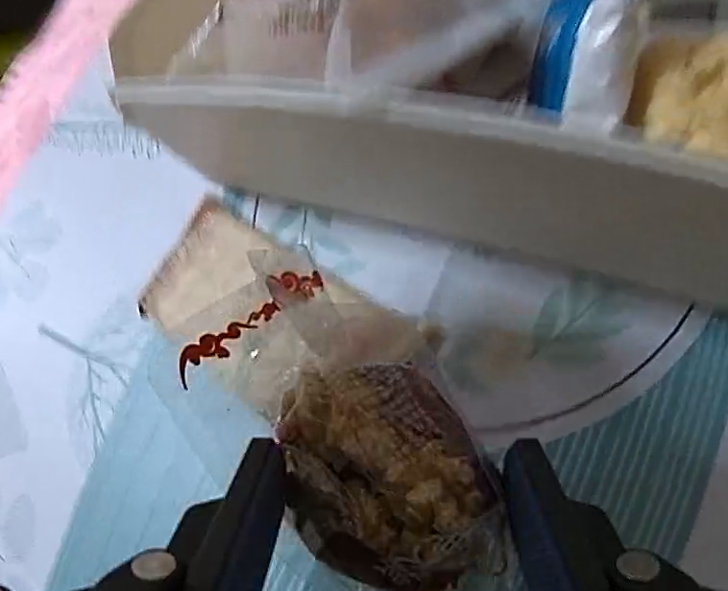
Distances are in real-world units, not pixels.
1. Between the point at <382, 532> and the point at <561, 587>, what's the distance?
About 50 mm.
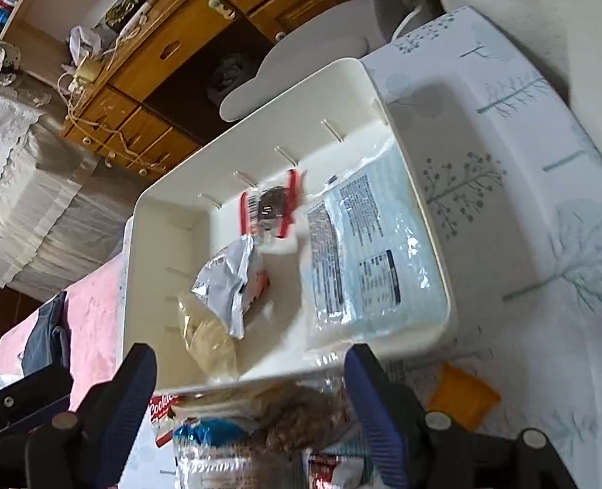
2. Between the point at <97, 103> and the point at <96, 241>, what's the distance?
About 810 mm.
